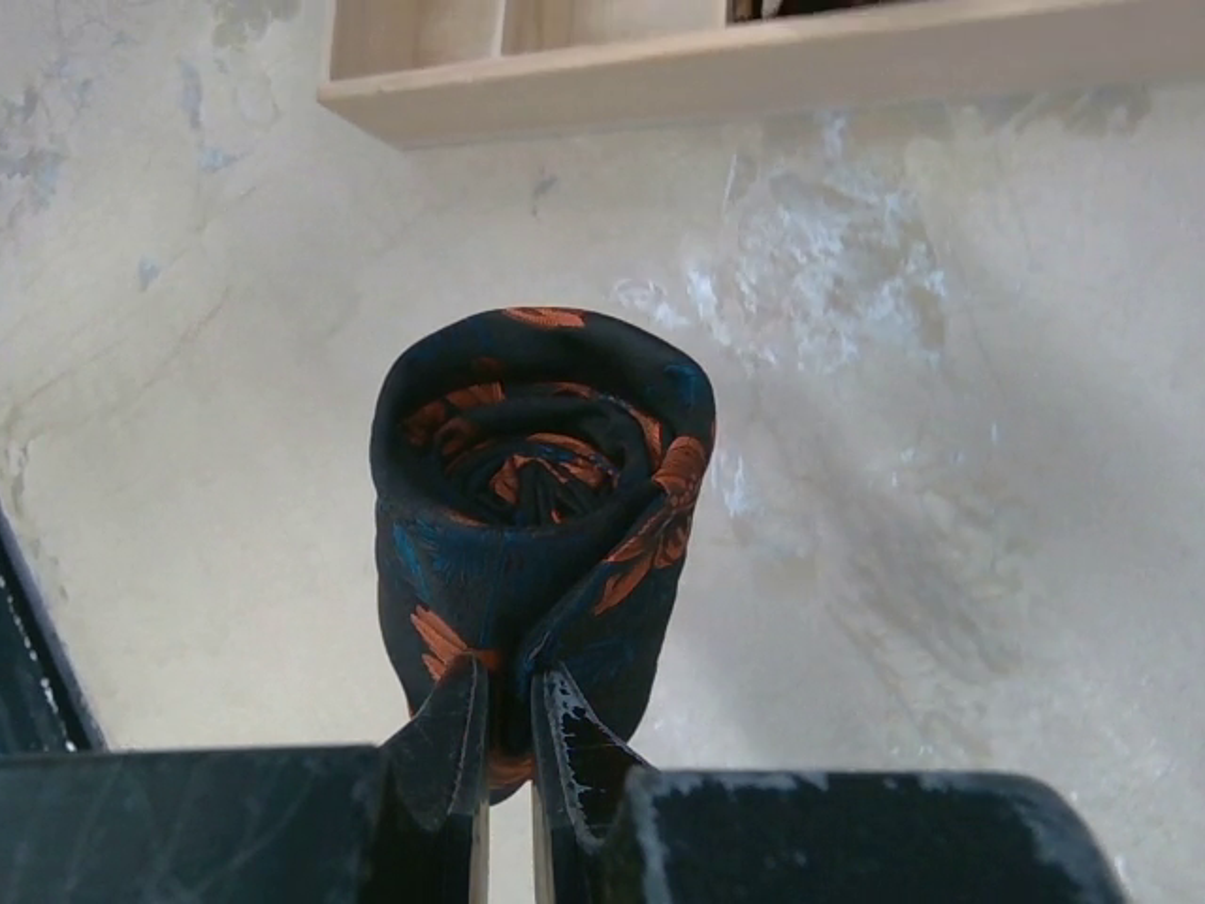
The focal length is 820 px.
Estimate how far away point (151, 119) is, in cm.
43.4
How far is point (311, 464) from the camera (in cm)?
38.0
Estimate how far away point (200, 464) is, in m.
0.413
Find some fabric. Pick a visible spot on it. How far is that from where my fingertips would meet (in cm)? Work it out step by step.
Where the fingertips would meet: at (513, 664), depth ≈ 14.6 cm
Fabric: at (548, 409), depth ≈ 16.9 cm
Forward = object depth − fingertip depth = 16.9 − 14.6 = 2.3 cm
Right of the fingertips ≈ 0.7 cm
Down from the fingertips ≈ -4.7 cm
Straight-line distance = √(forward² + right² + down²) = √(2.3² + 0.7² + (-4.7)²) = 5.3 cm
